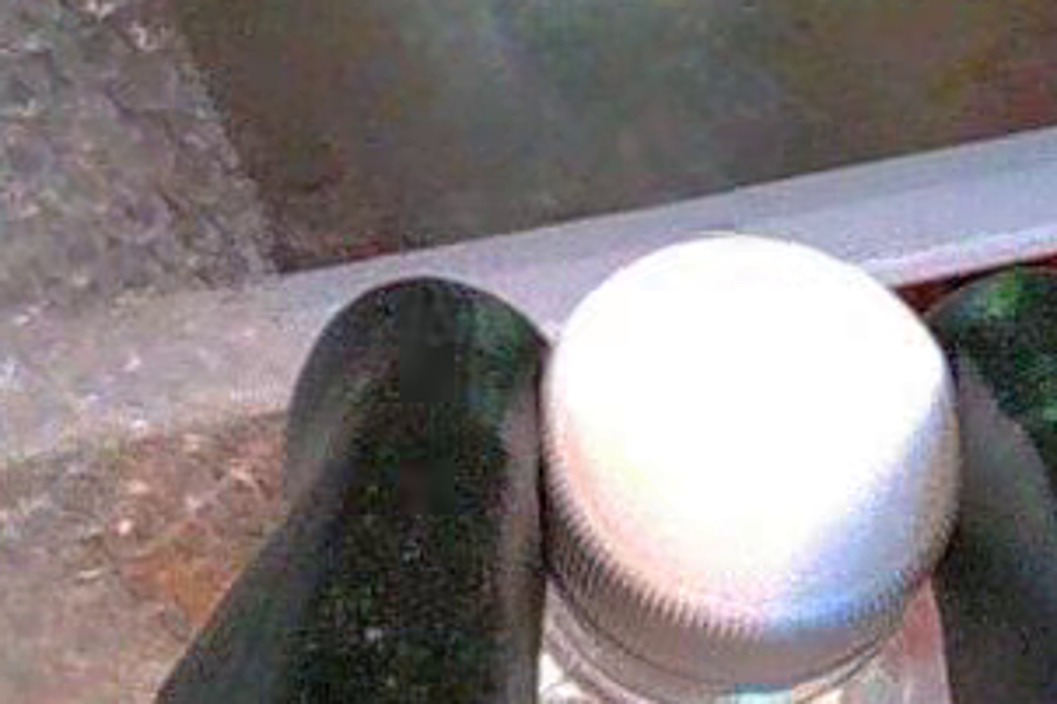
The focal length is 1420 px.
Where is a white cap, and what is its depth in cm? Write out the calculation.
Location: (750, 429)
Edge pixels: (746, 239), (757, 684)
Apparent size = sqrt((757 - 746)**2 + (684 - 239)**2) = 445 px
True size ~ 2.9 cm
Depth = focal length * true size / apparent size = 1420 * 2.9 / 445 = 9.3 cm
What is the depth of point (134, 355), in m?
0.211
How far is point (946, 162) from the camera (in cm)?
33.6
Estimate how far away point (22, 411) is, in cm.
19.9
